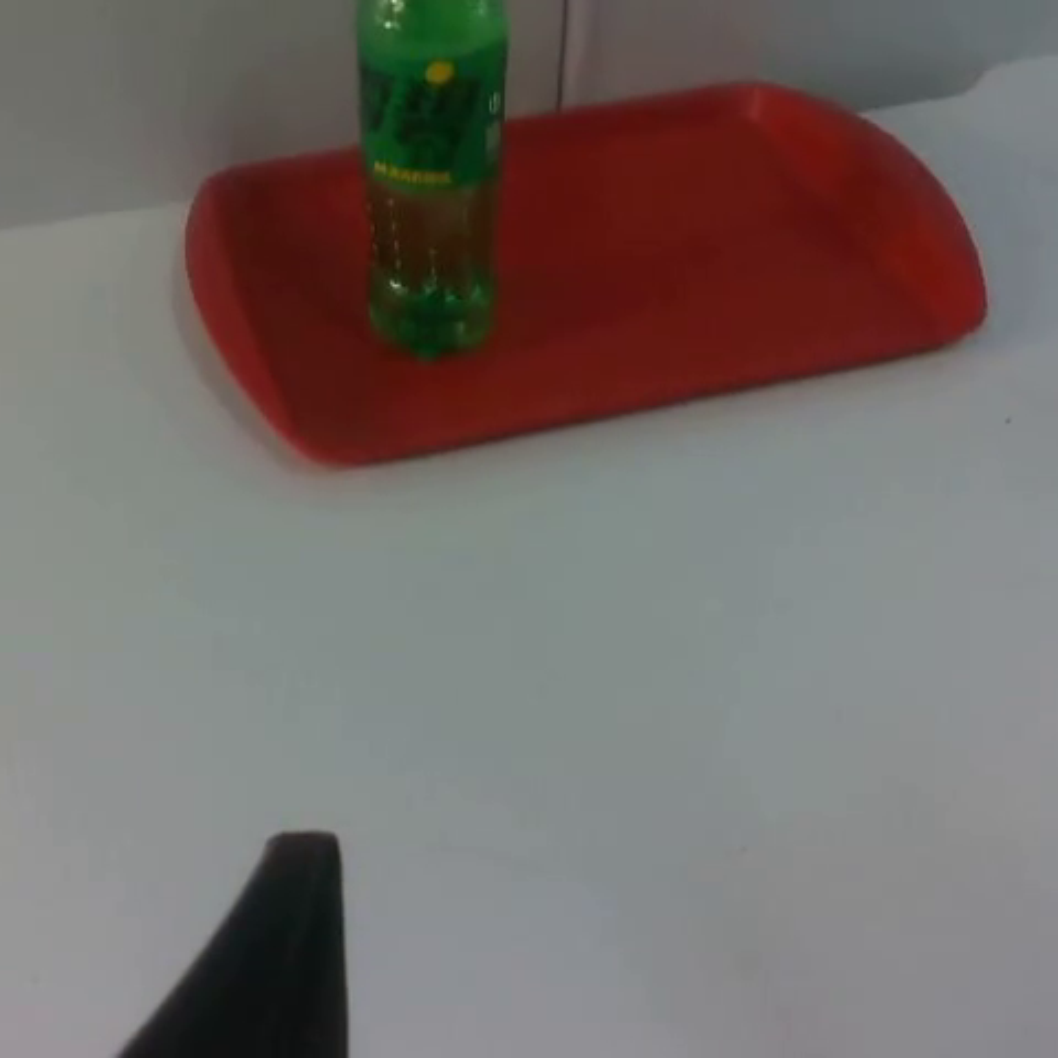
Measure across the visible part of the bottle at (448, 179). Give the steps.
Physical size ≈ 5.7 cm
Endpoints: (366, 179), (497, 179)
Size in pixels = 497 − 366 = 131 px
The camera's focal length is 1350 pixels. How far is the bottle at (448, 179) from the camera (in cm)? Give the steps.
Depth = focal length × physical size / size in pixels = 1350 × 5.7 / 131 = 58.7 cm
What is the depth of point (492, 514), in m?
0.582
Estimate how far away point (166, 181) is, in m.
0.745
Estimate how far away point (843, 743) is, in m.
0.497
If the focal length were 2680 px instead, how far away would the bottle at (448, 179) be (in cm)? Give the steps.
Depth = focal length × physical size / size in pixels = 2680 × 5.7 / 131 = 116.6 cm
